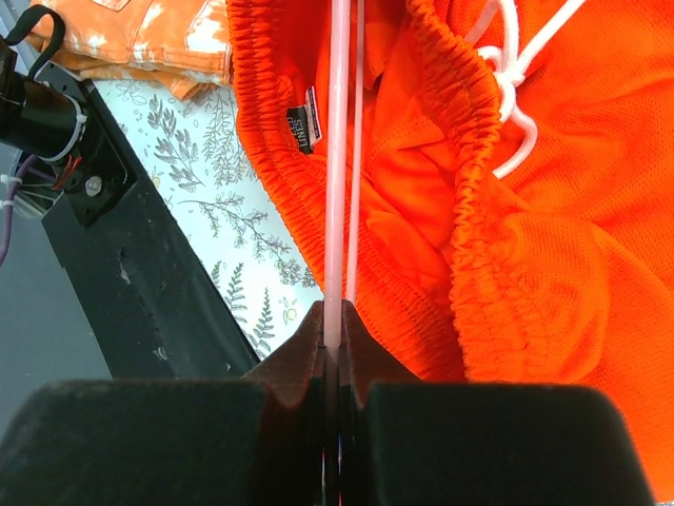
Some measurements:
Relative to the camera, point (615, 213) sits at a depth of 0.195 m.
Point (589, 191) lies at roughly 0.203 m from the camera.
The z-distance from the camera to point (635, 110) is 0.197 m.
